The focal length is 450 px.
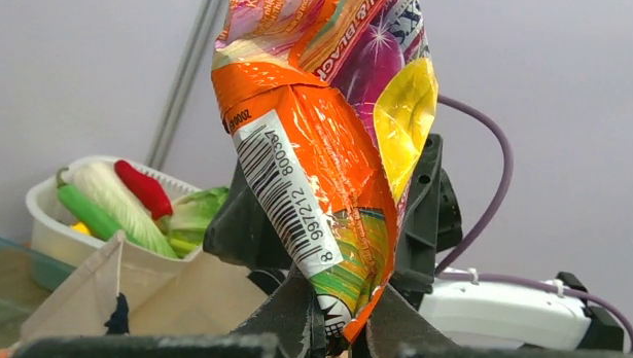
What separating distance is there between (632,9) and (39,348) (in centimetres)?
83.5

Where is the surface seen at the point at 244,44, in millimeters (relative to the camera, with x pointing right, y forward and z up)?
(-16, 99, 29)

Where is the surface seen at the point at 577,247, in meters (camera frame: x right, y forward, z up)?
(0.450, 0.731, -0.117)

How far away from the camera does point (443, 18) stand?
74.0cm

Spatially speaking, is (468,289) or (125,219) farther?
(125,219)

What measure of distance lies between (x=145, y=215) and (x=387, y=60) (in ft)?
2.474

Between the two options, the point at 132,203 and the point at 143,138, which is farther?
the point at 143,138

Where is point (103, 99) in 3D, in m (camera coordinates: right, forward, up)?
(-0.385, 0.835, 0.144)

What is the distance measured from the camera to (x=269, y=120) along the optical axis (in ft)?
0.309

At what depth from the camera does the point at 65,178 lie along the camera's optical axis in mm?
769

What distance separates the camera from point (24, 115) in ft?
2.355

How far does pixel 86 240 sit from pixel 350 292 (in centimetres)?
65.9

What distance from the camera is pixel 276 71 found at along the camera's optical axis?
0.319ft

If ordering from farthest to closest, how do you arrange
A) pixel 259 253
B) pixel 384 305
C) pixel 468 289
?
pixel 468 289
pixel 259 253
pixel 384 305

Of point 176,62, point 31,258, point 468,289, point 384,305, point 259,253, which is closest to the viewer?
point 384,305

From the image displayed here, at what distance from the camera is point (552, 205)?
733 millimetres

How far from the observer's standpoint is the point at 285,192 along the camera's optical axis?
0.301 ft

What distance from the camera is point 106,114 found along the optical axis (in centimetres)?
86.0

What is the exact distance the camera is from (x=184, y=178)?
1.023 metres

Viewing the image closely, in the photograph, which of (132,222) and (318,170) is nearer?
(318,170)

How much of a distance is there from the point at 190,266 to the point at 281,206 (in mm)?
408

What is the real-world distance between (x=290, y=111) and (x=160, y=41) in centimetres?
87.0

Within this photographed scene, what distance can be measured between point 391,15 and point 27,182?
2.793ft
